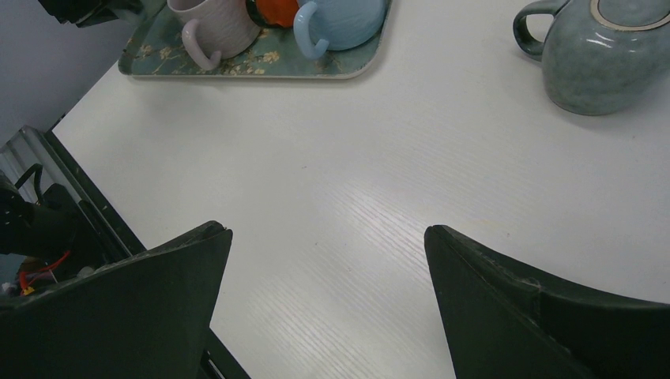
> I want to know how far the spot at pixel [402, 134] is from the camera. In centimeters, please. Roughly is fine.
36 centimeters
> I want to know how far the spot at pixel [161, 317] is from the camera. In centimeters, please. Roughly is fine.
9 centimeters
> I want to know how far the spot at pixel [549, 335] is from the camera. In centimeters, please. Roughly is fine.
7 centimeters
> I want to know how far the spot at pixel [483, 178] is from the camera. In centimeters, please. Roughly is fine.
32 centimeters
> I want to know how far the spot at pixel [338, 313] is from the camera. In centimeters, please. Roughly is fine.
31 centimeters
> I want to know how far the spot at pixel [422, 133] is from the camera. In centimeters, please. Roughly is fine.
36 centimeters
